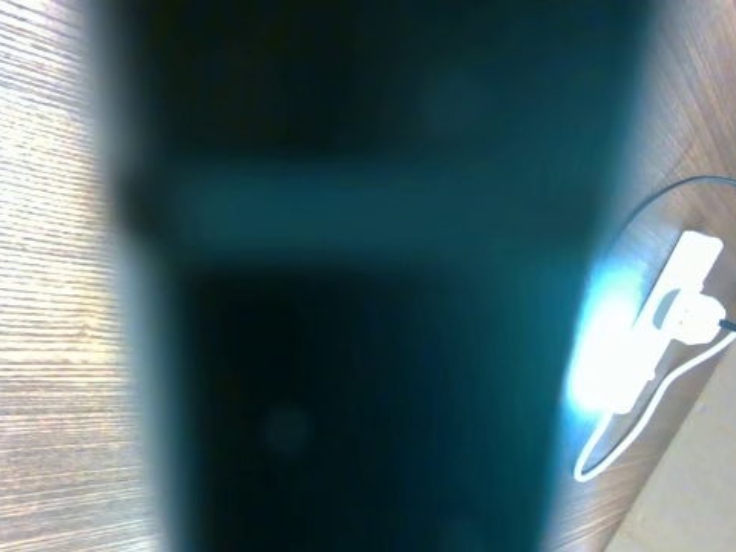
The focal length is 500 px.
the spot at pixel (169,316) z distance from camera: 20 centimeters
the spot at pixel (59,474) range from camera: 21 centimeters
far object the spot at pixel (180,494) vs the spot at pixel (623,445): the spot at pixel (623,445)
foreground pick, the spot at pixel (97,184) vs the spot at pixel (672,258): the spot at pixel (97,184)
